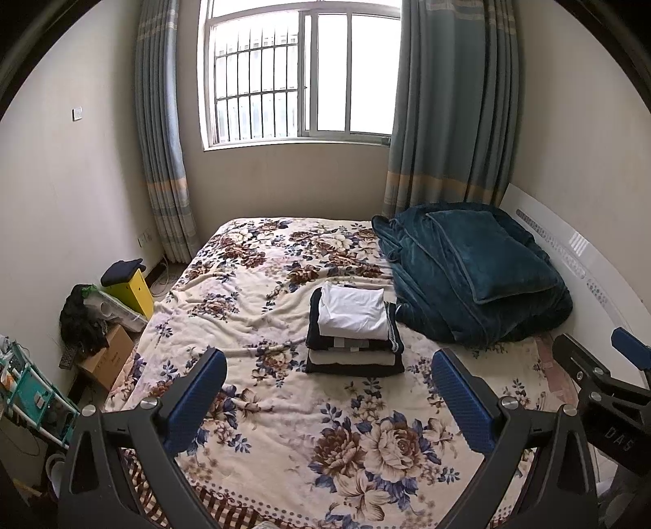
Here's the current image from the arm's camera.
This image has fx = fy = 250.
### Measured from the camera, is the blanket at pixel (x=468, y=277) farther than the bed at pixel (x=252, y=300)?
no

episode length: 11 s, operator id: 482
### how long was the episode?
11 s

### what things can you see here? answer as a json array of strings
["bed", "floral bed cover", "stack of folded clothes", "dark teal bedding", "window", "curtains", "cardboard box", "robot grippers"]

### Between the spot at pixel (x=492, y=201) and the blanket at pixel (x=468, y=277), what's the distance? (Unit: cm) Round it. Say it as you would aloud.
ninety-nine centimetres

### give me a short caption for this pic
robot grippers over a bed with folded clothes

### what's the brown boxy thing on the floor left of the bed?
it's a cardboard box.

